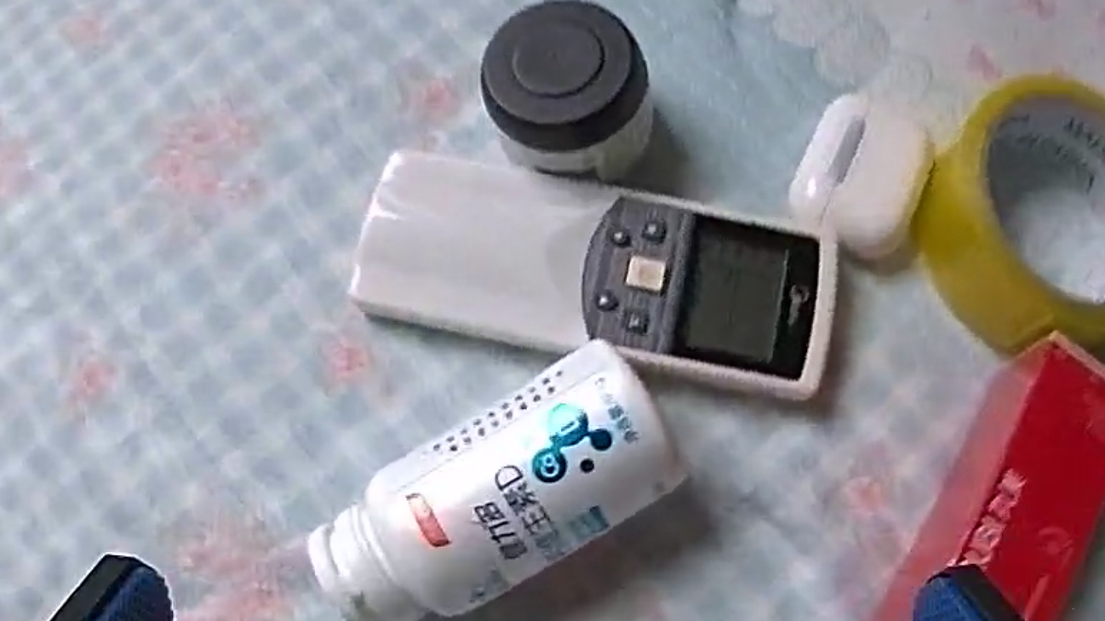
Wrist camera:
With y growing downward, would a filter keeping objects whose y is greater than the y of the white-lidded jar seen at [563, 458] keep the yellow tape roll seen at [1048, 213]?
No
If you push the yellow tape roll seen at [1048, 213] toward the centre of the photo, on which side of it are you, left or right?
Right
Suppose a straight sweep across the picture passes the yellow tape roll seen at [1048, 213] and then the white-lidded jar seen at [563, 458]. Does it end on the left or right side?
Left
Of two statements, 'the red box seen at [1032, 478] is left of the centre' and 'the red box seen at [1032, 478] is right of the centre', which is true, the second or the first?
The second
